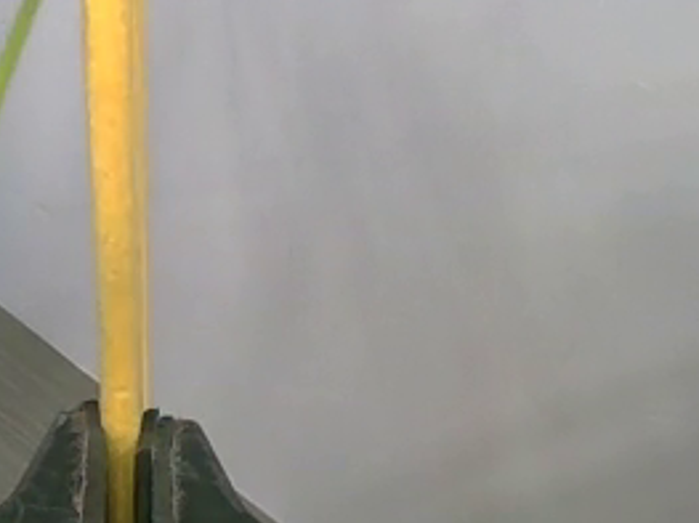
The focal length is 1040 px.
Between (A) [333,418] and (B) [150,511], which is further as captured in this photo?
(A) [333,418]

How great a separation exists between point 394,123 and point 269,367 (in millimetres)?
175

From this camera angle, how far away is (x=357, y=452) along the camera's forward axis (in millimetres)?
561

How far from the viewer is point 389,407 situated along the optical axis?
0.53 meters

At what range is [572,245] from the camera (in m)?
0.43

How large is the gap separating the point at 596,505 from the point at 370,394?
0.387 feet

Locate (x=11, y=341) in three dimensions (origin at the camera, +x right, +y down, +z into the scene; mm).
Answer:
(-223, 53, 666)

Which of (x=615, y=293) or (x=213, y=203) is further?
(x=213, y=203)

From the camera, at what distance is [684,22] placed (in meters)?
0.37

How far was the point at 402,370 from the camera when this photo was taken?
1.685 ft

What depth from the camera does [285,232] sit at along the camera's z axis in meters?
0.51

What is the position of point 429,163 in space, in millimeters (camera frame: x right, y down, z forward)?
(31, -40, 449)

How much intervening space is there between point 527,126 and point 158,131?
20.0 cm

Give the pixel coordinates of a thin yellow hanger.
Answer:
(107,83)

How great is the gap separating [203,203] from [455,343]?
0.15m

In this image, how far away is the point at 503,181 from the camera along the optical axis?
434 millimetres

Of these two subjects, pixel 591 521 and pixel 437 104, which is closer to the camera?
pixel 437 104

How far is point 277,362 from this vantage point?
0.56m
